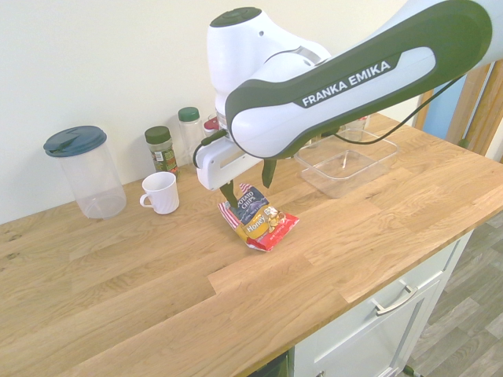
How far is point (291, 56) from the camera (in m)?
0.37
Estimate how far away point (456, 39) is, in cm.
22.9
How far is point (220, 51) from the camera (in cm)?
39.3
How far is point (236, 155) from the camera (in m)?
0.52
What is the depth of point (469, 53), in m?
0.23
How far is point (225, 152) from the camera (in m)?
0.50
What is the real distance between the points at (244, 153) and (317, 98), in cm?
25.1
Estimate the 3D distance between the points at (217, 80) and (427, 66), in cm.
26.4
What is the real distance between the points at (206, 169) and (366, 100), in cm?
27.9
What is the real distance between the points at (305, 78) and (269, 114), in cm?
5.0
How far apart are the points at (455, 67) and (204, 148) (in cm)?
33.6
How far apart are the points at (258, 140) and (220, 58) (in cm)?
13.7
